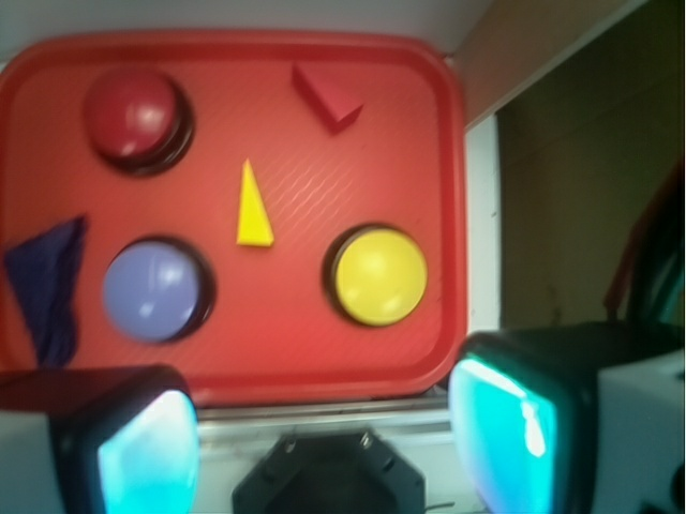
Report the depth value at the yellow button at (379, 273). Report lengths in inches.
10.7 inches or so.
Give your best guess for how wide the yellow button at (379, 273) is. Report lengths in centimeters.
Maybe 7.2 centimeters.
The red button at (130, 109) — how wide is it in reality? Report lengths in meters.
Maybe 0.069 meters.
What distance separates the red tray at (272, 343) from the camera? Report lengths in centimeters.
That's 29.3 centimeters.
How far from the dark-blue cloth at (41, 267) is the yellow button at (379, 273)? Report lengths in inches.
Looks like 10.6 inches.
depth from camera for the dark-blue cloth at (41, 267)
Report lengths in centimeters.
Its depth is about 26.8 centimeters.
